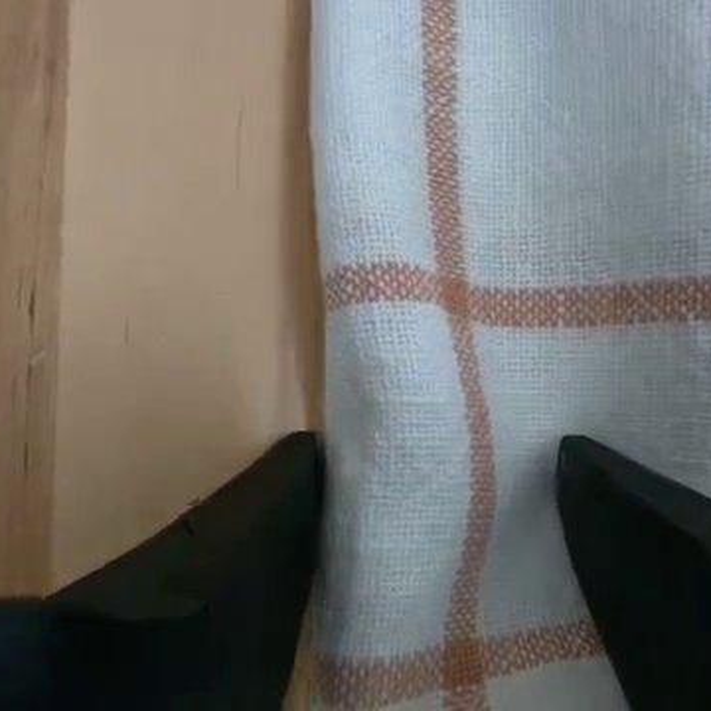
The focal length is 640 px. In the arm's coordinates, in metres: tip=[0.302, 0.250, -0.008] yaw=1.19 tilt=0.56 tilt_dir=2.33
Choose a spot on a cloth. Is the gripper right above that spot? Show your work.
Cloth: pixel (439, 455)
Where the gripper would land: (447, 465)
Offset right in the picture ≈ -0.005 m
Offset up in the picture ≈ 0.001 m
Picture right, in the arm's axes = (cos(yaw), sin(yaw)) = (cos(1.19), sin(1.19)) = (0.372, 0.928)
Picture up, in the arm's axes = (-sin(yaw), cos(yaw)) = (-0.928, 0.372)
Move = offset right × picture right + offset up × picture up = -0.005 × (0.372, 0.928) + 0.001 × (-0.928, 0.372) = (-0.003, -0.004) m
Target = tip + move = (0.302, 0.250) + (-0.003, -0.004) = (0.299, 0.246) m
Distance to move = √((-0.003)² + (-0.004)²) = 0.005 m
Lined up (within 0.02 m)? 0.005 < 0.02, so yes
